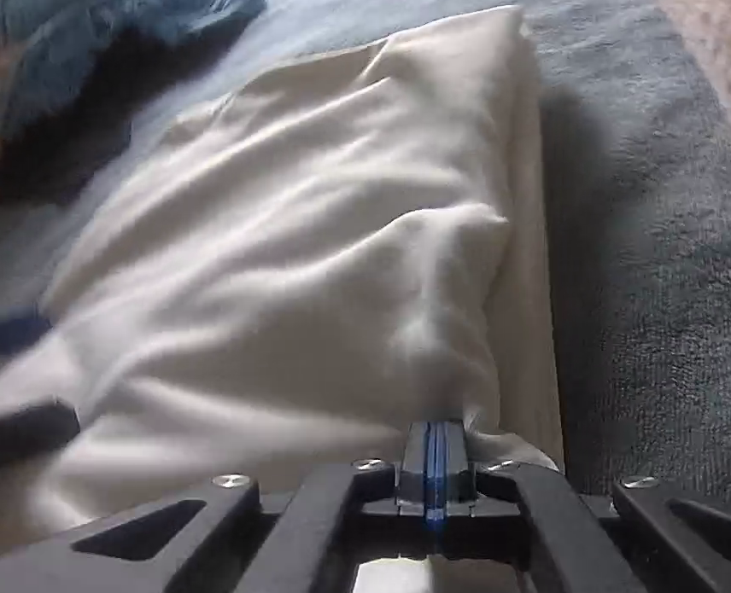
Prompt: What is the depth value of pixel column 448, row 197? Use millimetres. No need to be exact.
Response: approx. 183 mm

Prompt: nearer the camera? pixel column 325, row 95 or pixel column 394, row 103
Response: pixel column 394, row 103

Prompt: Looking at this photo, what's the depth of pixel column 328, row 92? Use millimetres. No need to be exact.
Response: approx. 278 mm

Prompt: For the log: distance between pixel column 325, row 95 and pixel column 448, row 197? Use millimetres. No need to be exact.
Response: approx. 121 mm

